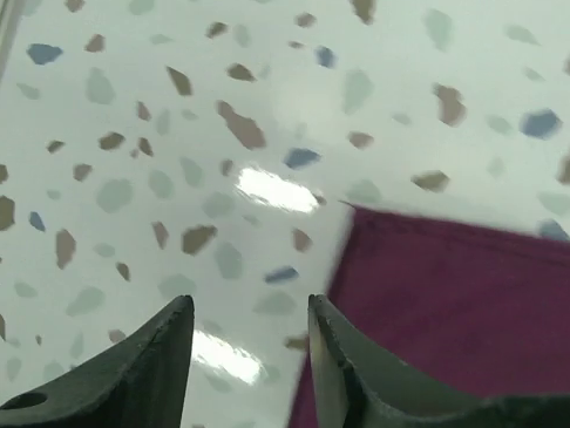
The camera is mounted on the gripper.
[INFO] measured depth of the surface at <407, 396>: 7cm
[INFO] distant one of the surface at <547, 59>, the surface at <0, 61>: The surface at <0, 61>
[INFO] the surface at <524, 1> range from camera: 21cm
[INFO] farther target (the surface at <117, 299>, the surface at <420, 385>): The surface at <117, 299>
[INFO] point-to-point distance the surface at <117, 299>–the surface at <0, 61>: 15cm
